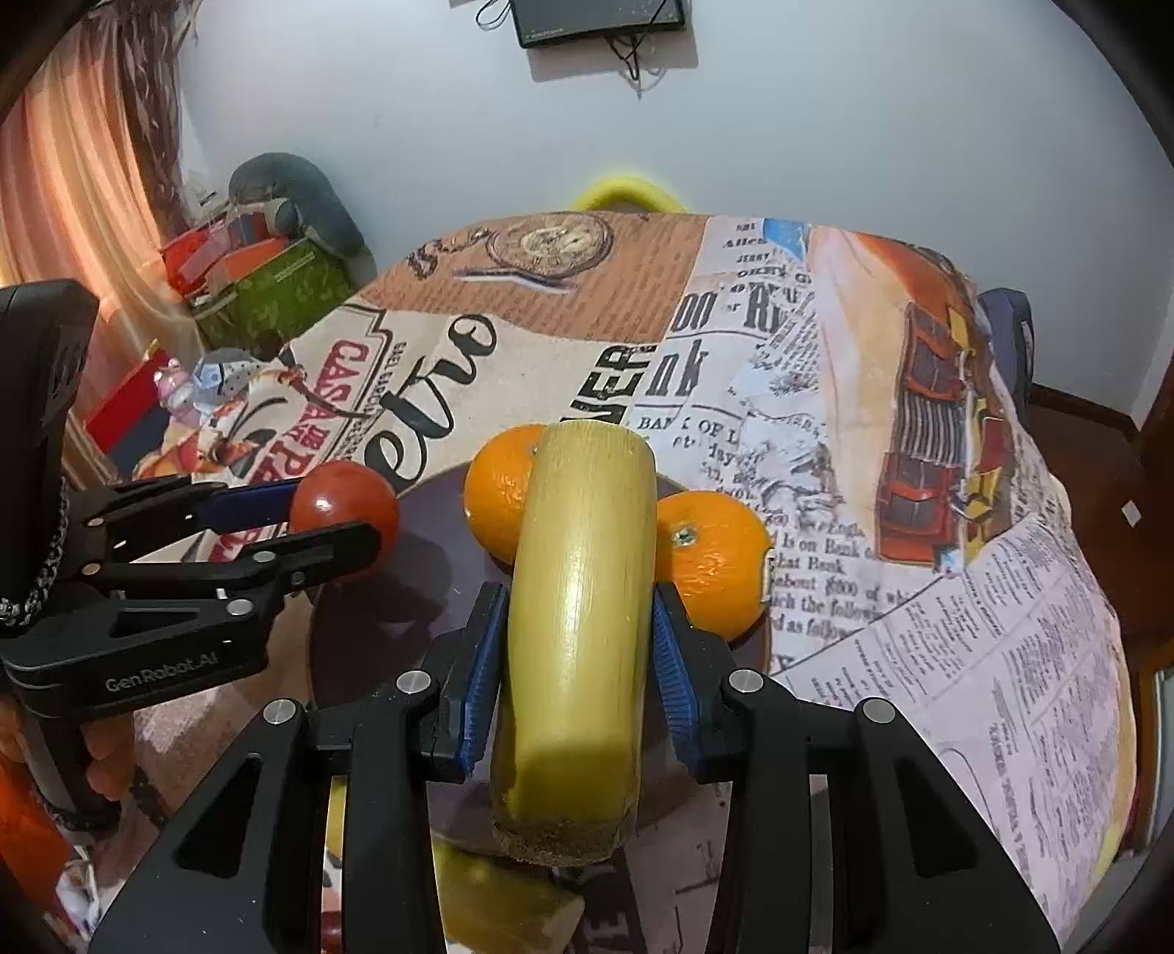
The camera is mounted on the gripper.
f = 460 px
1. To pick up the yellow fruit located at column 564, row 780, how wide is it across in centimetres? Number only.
3.2
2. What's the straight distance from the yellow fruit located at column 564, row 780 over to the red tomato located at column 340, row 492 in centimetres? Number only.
12.5
